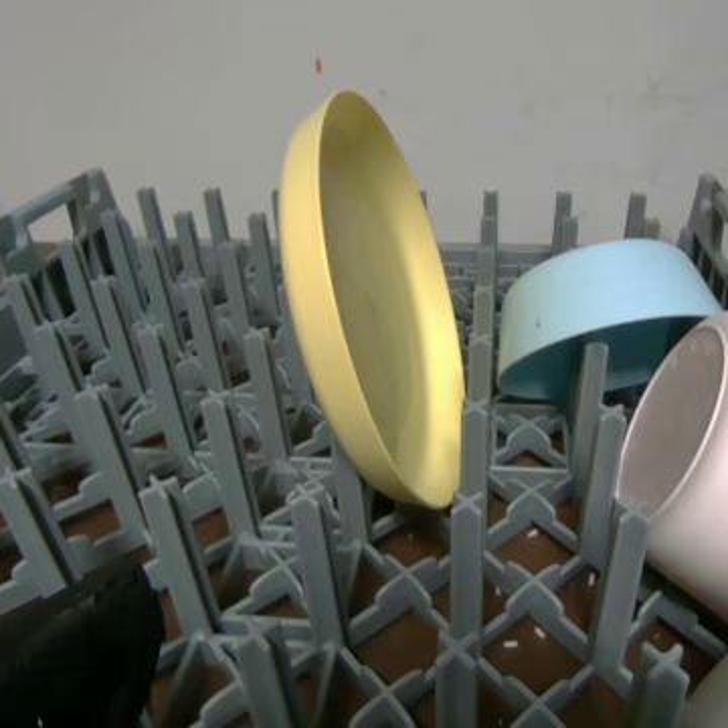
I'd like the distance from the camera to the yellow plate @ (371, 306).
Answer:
325 millimeters.
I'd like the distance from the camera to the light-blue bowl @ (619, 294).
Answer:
296 millimeters.
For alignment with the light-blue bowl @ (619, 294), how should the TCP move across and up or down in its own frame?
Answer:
80 millimeters right, then 30 millimeters down.
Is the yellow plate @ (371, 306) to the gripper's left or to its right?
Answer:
Left.
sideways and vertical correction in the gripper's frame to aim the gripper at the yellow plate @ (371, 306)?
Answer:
35 millimeters left, then 45 millimeters down.
